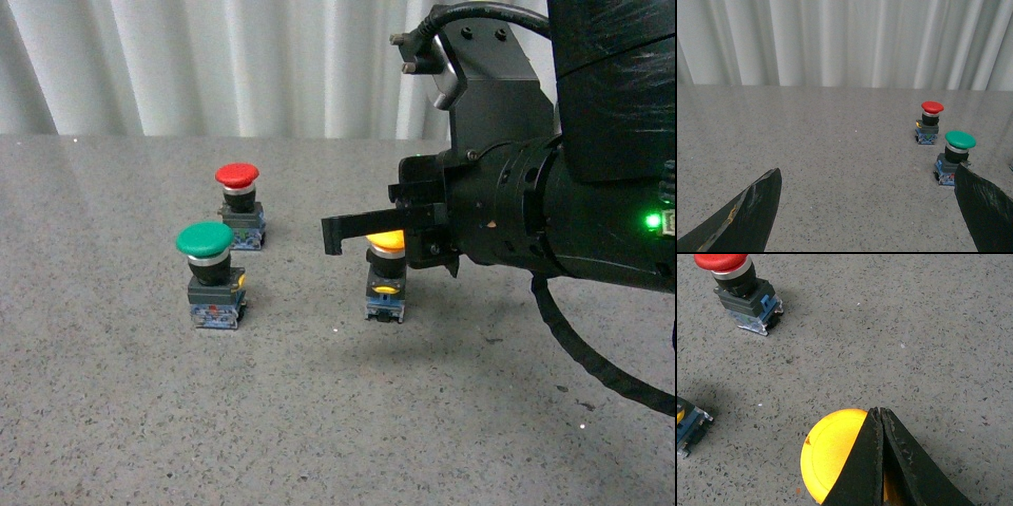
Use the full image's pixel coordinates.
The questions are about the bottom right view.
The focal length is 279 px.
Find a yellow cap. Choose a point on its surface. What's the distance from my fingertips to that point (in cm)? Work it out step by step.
Where the fingertips would meet: pixel (869, 417), depth ≈ 10.0 cm
Yellow cap: pixel (834, 456), depth ≈ 10.1 cm
Forward = object depth − fingertip depth = 10.1 − 10.0 = 0.1 cm
Right of the fingertips ≈ -1.3 cm
Down from the fingertips ≈ 1.4 cm
Straight-line distance = √(forward² + right² + down²) = √(0.1² + (-1.3)² + 1.4²) = 1.9 cm
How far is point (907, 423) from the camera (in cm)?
18.4
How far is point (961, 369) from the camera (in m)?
0.20
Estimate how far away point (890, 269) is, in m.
0.27
